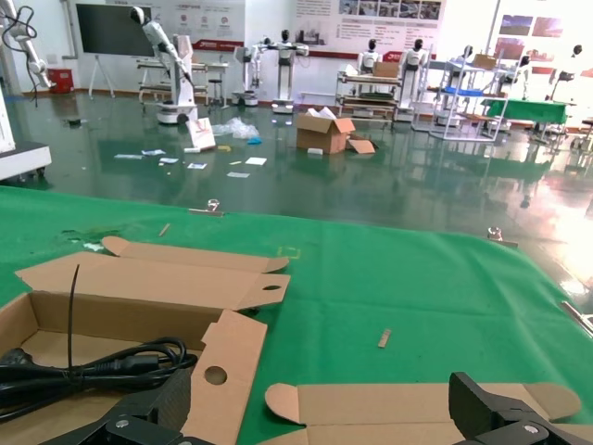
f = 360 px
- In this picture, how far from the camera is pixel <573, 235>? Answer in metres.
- 2.47m.
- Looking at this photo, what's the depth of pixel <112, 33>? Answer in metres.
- 5.11m.
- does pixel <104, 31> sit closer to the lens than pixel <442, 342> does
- Nope.
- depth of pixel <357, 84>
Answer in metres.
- 5.18m.
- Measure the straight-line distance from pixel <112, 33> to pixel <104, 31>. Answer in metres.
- 0.12m.
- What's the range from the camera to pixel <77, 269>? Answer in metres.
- 0.43m.
